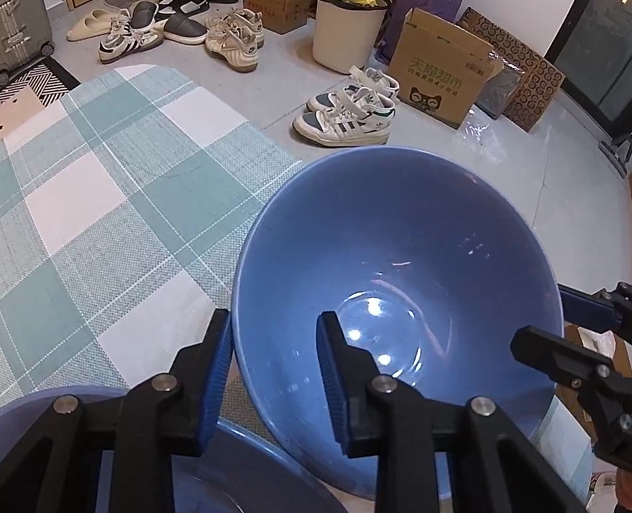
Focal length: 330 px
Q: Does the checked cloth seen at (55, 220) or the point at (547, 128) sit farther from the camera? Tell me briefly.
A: Looks like the point at (547, 128).
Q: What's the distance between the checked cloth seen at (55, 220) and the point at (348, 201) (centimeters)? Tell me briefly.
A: About 25.8 cm apart.
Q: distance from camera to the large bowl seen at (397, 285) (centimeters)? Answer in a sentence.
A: I'd say 23.1 cm.
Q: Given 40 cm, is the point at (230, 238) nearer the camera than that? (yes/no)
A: Yes
